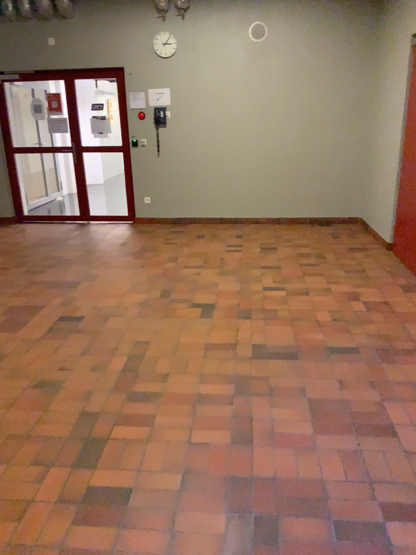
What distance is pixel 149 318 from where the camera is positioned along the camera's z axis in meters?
3.58

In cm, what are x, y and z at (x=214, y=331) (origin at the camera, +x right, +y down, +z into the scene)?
(5, 44, 336)

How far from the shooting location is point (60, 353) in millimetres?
3086

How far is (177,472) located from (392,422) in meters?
1.12

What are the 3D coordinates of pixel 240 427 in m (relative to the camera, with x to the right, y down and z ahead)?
(0.17, 0.79, 2.33)

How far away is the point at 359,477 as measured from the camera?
2002mm

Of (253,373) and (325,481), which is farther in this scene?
(253,373)

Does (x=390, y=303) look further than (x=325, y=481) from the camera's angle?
Yes

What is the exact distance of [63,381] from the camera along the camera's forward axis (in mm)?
2758

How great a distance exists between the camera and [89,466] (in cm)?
209

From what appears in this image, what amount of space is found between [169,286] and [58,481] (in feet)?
7.90

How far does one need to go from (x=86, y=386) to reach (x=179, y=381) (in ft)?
1.80

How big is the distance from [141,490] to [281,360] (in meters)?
1.31

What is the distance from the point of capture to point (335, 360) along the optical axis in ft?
9.66

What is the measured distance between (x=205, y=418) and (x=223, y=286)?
194 cm

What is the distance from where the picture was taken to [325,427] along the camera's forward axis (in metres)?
2.32

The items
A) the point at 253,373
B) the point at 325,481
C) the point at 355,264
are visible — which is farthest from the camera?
the point at 355,264

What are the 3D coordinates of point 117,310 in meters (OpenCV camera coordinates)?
(-0.74, 0.32, 3.76)

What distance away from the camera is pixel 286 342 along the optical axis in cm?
319

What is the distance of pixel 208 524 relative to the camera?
5.86ft

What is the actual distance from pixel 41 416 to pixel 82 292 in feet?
5.99

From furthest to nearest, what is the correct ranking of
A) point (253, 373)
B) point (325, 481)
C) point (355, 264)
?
1. point (355, 264)
2. point (253, 373)
3. point (325, 481)
